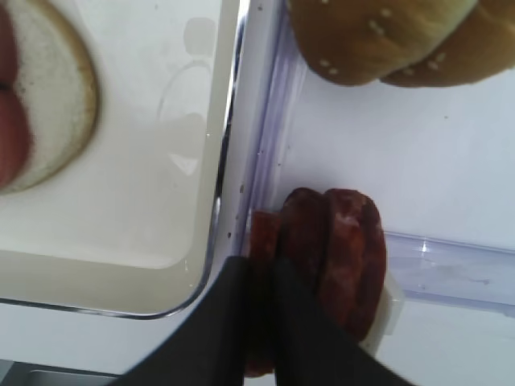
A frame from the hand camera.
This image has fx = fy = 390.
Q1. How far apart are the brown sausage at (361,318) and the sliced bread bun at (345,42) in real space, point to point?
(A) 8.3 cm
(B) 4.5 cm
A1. (A) 8.3 cm

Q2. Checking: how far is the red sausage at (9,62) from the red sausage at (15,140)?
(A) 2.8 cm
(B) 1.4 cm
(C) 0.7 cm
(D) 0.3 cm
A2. (A) 2.8 cm

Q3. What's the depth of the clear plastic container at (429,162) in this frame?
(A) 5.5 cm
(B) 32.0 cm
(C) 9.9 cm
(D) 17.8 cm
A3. (D) 17.8 cm

